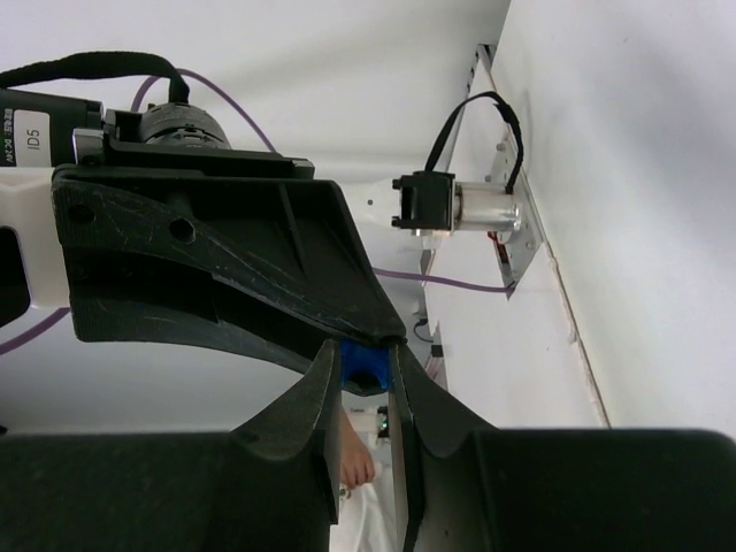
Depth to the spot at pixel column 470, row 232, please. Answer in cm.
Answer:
approx. 80.3 centimetres
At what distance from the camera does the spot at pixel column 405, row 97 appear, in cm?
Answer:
approx. 86.1 centimetres
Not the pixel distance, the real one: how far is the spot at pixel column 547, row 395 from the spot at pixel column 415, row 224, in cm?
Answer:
approx. 25.4 centimetres
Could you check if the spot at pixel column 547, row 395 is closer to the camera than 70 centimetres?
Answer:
yes
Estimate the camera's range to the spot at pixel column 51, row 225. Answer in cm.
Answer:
approx. 17.0 centimetres
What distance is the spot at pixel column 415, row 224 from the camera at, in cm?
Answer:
approx. 56.9 centimetres
